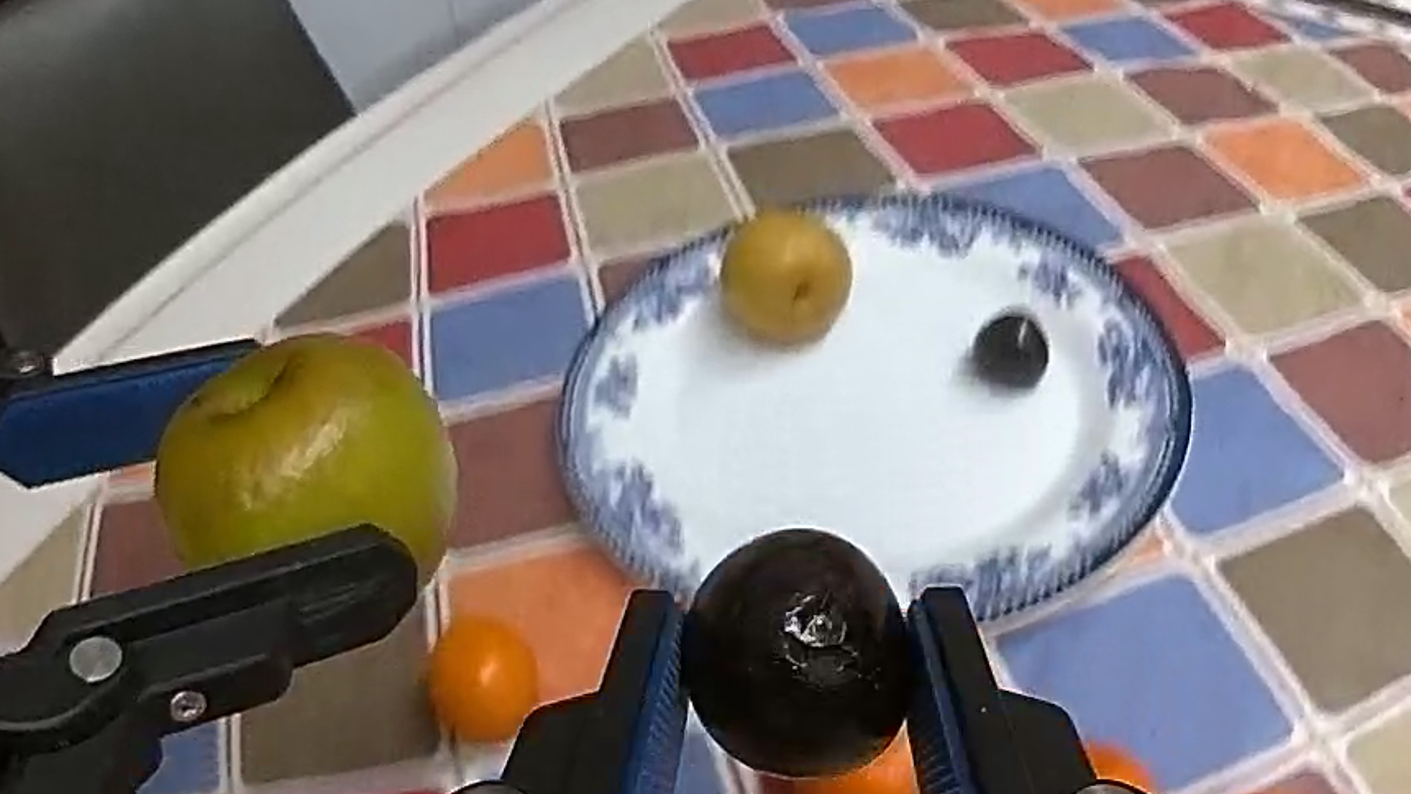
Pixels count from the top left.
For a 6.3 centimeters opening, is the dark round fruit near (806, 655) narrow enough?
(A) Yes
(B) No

A

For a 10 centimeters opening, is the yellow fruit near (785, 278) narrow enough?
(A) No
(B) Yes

B

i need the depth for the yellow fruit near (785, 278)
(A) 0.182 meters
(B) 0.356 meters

B

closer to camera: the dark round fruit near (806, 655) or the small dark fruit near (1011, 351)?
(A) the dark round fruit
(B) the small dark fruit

A

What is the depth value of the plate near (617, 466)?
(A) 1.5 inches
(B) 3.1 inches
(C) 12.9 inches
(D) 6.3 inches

C

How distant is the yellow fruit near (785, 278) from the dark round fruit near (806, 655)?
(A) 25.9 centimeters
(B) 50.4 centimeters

A

